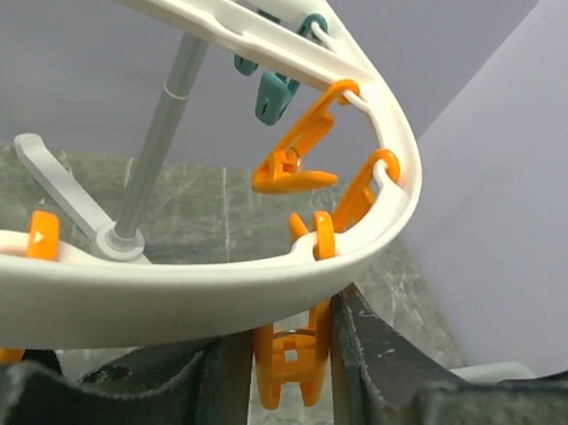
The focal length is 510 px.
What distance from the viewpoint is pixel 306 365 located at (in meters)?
0.131

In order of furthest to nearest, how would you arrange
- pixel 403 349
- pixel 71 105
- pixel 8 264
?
pixel 71 105
pixel 403 349
pixel 8 264

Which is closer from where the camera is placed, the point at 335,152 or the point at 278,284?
the point at 278,284

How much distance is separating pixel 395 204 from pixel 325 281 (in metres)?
0.051

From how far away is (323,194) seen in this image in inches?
36.33

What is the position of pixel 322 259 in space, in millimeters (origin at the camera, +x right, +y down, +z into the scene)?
(8, 10, 107)

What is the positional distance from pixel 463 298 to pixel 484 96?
0.348 meters

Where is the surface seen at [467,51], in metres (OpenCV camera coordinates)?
(0.299, -0.261, 0.815)

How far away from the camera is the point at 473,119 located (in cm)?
86.6

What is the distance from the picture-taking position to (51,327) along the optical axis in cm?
7.3

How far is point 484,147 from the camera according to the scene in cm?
84.3

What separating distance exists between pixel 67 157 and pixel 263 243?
0.292 meters

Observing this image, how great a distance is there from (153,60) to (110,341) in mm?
616

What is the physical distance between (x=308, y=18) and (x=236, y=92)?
1.631 ft

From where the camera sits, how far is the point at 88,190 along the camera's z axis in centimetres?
67.8

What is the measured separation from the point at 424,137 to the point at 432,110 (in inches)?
2.56

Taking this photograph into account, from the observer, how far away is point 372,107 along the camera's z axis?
19.8cm

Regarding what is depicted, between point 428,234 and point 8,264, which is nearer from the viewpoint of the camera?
point 8,264

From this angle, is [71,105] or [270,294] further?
[71,105]

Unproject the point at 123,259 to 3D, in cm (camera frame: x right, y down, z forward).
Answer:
(-18.6, 5.5, 60.7)

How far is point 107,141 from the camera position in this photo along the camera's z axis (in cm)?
72.1

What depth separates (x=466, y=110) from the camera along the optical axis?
0.878m

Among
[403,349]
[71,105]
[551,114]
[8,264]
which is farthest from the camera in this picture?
[551,114]
